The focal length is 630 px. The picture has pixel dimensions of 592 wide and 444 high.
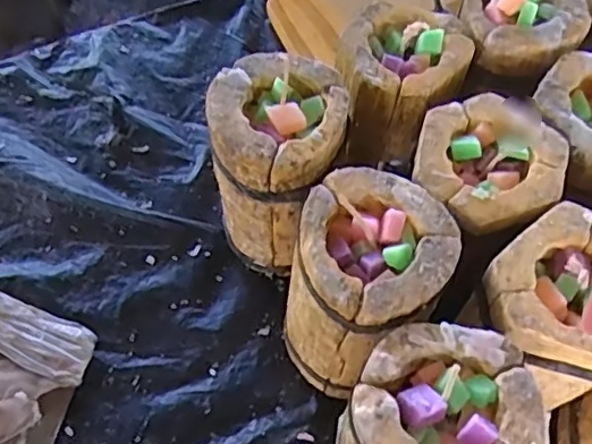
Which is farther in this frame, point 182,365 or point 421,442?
point 182,365

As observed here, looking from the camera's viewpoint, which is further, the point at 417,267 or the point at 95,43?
the point at 95,43

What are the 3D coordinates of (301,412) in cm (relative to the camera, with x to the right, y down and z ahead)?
(0.4, 13.7, 45.2)

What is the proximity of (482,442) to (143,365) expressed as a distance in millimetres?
259

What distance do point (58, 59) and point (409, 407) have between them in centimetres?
48.2

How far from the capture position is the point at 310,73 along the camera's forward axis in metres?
0.410

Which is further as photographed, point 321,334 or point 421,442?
point 321,334

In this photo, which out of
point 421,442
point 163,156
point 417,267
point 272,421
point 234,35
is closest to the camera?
point 421,442

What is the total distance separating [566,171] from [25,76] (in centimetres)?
47.3

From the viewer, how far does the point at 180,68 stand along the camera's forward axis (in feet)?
1.994

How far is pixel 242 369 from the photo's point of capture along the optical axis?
1.535ft

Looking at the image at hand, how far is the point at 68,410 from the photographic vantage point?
17.43 inches

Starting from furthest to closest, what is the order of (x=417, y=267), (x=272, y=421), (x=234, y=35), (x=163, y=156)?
(x=234, y=35) > (x=163, y=156) > (x=272, y=421) > (x=417, y=267)

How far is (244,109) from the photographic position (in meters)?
0.406

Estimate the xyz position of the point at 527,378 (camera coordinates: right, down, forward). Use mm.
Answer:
(116, 79, 316)

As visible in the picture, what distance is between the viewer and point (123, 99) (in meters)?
0.577

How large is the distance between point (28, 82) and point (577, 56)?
1.527ft

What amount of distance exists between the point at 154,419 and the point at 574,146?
33.6 centimetres

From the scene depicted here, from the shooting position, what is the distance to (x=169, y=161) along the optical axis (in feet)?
1.820

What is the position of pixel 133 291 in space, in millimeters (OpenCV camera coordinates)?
(-126, 54, 488)

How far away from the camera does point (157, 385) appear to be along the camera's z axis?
460mm

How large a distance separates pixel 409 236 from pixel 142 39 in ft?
1.286

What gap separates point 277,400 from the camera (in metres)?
0.457
